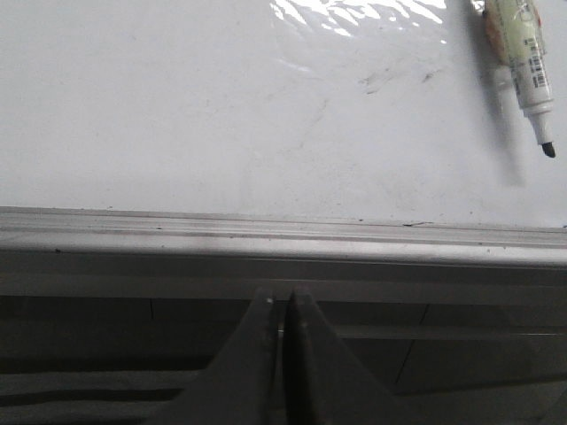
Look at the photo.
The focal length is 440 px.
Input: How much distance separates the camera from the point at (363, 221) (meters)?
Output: Maybe 0.209 m.
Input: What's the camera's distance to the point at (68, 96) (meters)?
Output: About 0.198 m.
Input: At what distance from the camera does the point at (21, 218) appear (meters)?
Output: Looks like 0.185 m.
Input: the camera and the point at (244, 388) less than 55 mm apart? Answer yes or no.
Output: no
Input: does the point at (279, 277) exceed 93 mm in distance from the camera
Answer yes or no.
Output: yes
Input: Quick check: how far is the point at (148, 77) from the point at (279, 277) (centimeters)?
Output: 11.1 cm
